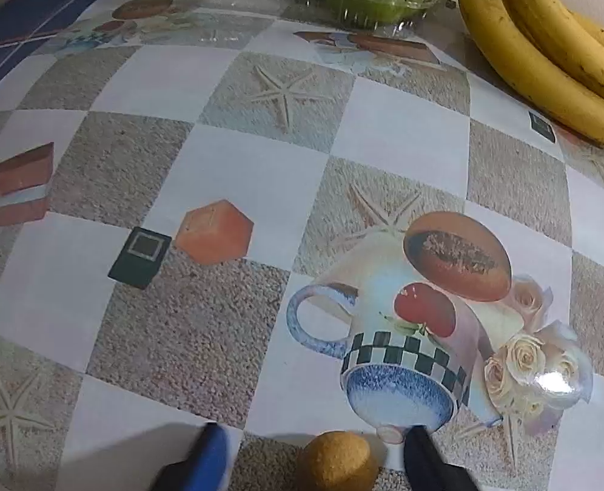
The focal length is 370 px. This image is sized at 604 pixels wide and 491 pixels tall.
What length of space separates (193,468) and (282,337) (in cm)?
6.1

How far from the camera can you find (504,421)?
12.1 cm

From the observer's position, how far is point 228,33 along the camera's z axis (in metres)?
0.210

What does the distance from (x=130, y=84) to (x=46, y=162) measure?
0.203 ft

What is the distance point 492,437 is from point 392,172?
0.401ft

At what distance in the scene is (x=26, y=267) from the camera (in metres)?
0.136

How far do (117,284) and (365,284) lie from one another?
98mm

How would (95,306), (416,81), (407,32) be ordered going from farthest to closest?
(407,32)
(416,81)
(95,306)

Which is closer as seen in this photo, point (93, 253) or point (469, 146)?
point (93, 253)

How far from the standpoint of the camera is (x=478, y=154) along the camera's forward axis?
177mm

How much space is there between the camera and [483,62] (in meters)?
0.230

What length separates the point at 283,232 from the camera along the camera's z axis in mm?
149

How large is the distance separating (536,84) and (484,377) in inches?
7.68

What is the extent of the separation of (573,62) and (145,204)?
26.9cm

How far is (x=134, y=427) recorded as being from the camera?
0.366ft

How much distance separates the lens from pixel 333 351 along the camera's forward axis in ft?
0.425

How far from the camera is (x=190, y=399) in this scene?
118 millimetres

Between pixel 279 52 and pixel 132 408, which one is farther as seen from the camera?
pixel 279 52

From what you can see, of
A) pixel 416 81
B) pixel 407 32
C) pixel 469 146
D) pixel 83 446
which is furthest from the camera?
pixel 407 32

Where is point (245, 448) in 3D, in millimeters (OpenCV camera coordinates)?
(-20, 68, 112)

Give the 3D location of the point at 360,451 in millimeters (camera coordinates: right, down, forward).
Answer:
(17, 60, 97)

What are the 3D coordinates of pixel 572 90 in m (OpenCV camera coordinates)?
(0.175, -0.118, 0.187)

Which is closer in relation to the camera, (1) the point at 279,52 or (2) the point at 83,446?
(2) the point at 83,446
